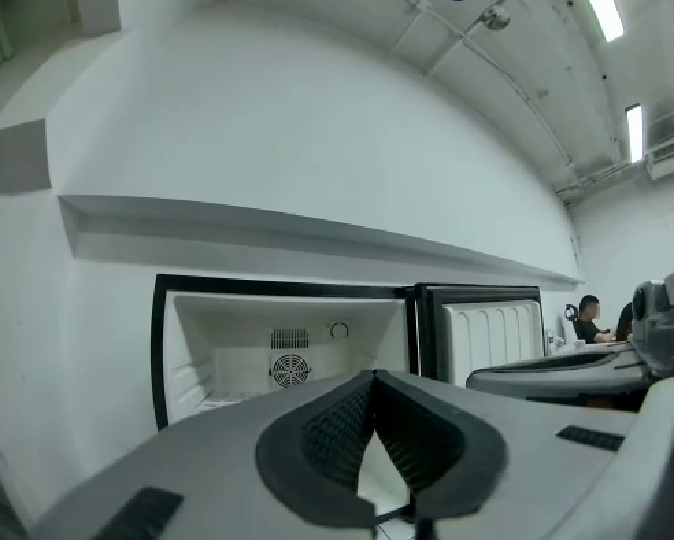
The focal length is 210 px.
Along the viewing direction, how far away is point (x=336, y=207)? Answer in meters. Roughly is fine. 0.62 m
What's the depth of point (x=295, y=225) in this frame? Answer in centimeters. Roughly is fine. 63 cm
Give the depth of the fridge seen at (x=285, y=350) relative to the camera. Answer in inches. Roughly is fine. 18 in
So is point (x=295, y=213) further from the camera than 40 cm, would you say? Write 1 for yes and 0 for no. 1
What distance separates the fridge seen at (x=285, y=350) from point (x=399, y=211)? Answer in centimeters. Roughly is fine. 58 cm
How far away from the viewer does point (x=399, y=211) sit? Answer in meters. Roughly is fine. 0.71 m
